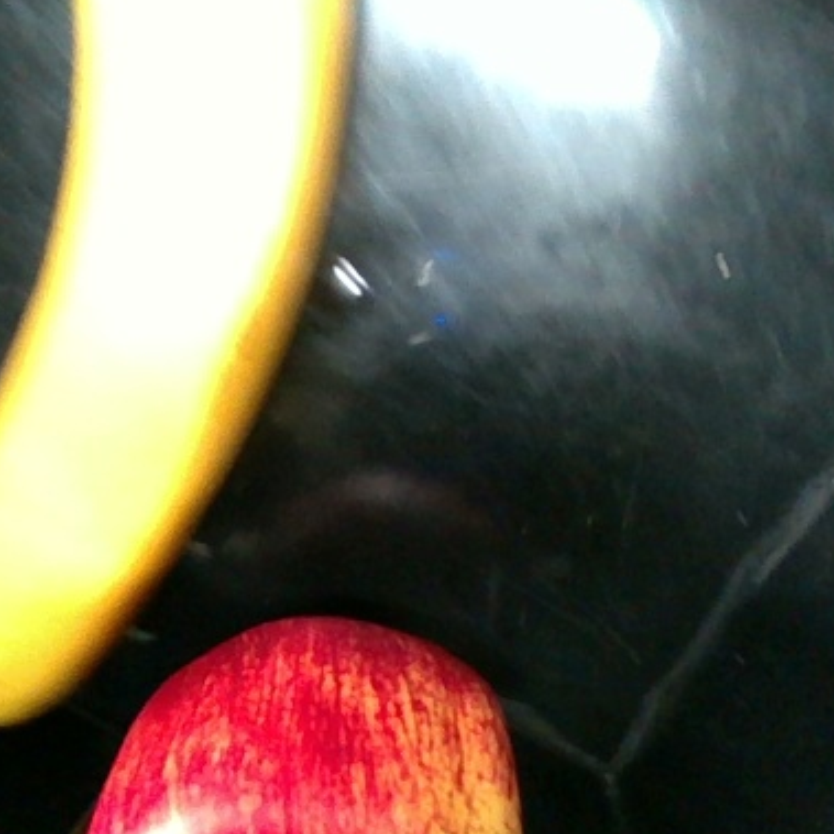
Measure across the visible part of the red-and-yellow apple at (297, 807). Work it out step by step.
Actual size ~ 5.7 cm
Edges: (95, 807), (520, 807)
Apparent size = 520 - 95 = 425 px
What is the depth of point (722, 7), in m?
0.137
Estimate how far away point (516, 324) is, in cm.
15.6
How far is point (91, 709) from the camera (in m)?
0.183
